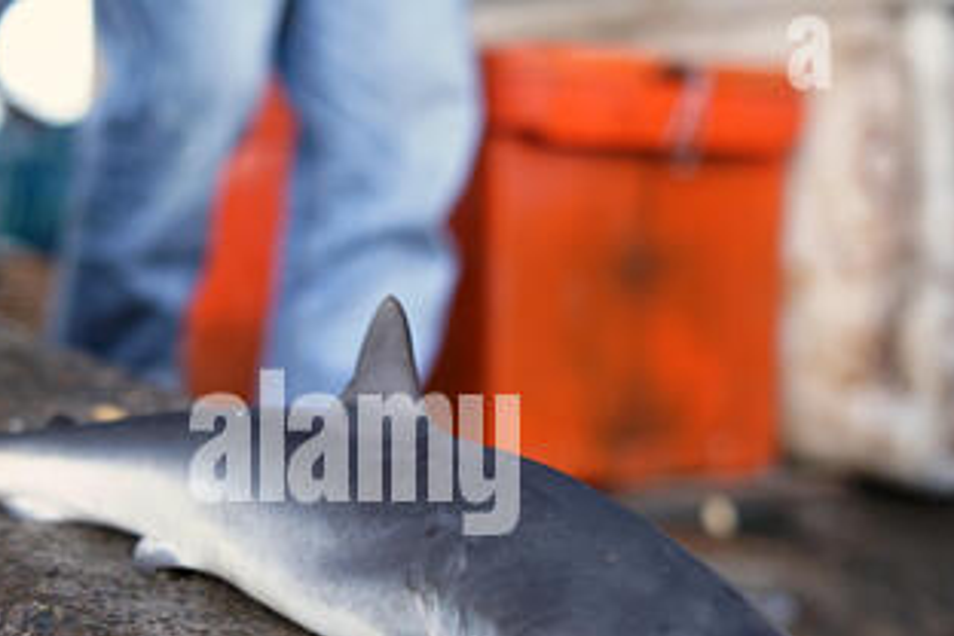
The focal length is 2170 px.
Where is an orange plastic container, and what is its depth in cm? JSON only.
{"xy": [576, 261], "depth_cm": 253.7}
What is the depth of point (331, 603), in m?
1.010
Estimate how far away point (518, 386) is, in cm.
248.6
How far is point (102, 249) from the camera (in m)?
2.004
